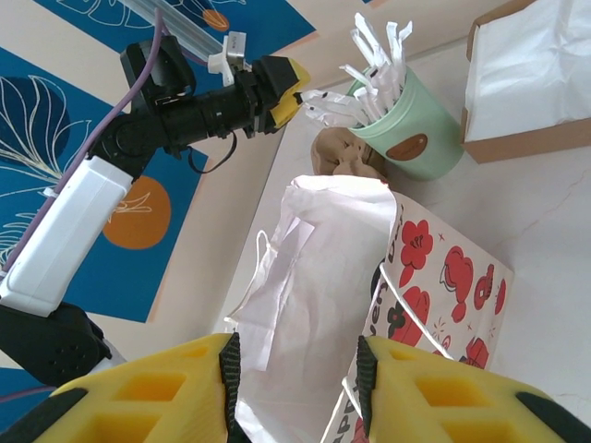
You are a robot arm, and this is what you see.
The remaining forward travel before the fingers are even with the cardboard box located at x=573, y=134 is 12.8 inches.
In the photo, the cardboard box located at x=573, y=134 is found to the right of the gripper.
